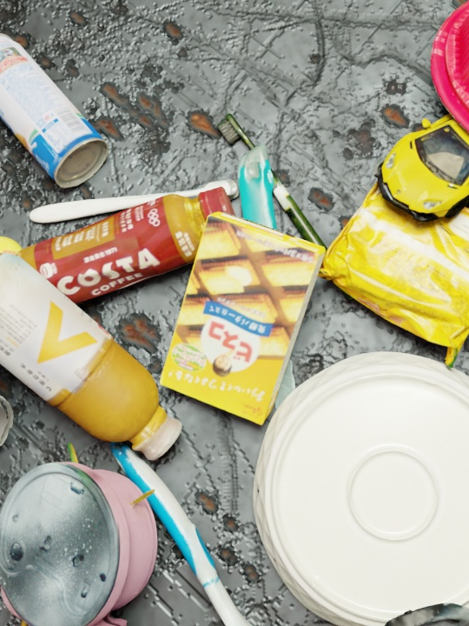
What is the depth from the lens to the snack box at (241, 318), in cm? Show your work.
Edges: (269, 228), (212, 406)
Real size across the view ≈ 14.0 cm
Apparent size = sqrt((269 - 212)^2 + (406 - 228)^2) = 187 px
Focal length ≈ 800 px
Depth = focal length * real size / apparent size = 800 * 14.0 / 187 = 59.9 cm
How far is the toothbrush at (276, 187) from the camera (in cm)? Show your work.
Edges: (227, 114), (309, 241)
Real size across the view ≈ 12.1 cm
Apparent size = sqrt((309 - 227)^2 + (241 - 114)^2) = 151 px
Depth = focal length * real size / apparent size = 800 * 12.1 / 151 = 64.1 cm
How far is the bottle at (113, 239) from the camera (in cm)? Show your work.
Edges: (44, 276), (233, 208)
Real size across the view ≈ 15.9 cm
Apparent size = sqrt((233 - 44)^2 + (276 - 208)^2) = 201 px
Depth = focal length * real size / apparent size = 800 * 15.9 / 201 = 63.3 cm
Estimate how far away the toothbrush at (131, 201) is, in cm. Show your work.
Edges: (29, 216), (237, 185)
Real size across the view ≈ 17.4 cm
Apparent size = sqrt((237 - 29)^2 + (216 - 185)^2) = 210 px
Depth = focal length * real size / apparent size = 800 * 17.4 / 210 = 66.3 cm
